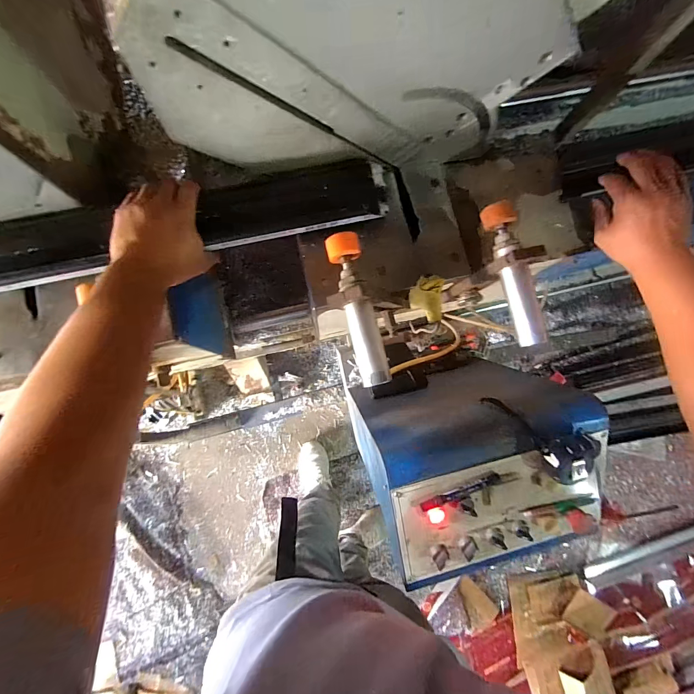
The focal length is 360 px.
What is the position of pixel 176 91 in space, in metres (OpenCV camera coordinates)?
(-0.155, -0.233, 0.321)

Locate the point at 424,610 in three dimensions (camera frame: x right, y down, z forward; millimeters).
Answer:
(300, 1016, 1405)

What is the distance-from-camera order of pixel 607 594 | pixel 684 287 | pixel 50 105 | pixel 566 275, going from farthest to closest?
pixel 607 594, pixel 566 275, pixel 50 105, pixel 684 287

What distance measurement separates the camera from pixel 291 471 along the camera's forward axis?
1407mm

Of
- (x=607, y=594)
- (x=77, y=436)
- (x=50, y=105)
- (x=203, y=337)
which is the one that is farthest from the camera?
(x=607, y=594)

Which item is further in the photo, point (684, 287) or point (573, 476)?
point (573, 476)

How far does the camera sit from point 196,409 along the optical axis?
4.485ft

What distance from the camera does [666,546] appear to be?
1443 mm

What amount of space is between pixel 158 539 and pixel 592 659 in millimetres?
1702

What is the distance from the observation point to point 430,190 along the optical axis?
1.722 feet

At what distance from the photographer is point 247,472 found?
1404 millimetres

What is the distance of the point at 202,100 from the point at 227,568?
1513mm

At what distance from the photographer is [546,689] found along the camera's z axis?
52.05 inches

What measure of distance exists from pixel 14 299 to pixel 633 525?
2.065m

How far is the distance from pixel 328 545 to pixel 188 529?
2.828ft

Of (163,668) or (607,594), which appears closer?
(163,668)

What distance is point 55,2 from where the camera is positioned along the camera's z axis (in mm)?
466

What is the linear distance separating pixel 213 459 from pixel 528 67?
4.806ft

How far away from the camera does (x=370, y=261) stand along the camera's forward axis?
50.7 cm

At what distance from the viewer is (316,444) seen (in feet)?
4.591

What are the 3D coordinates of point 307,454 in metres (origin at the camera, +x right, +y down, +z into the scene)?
(-0.153, 0.412, 1.390)

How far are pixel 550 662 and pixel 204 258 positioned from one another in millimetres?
1818
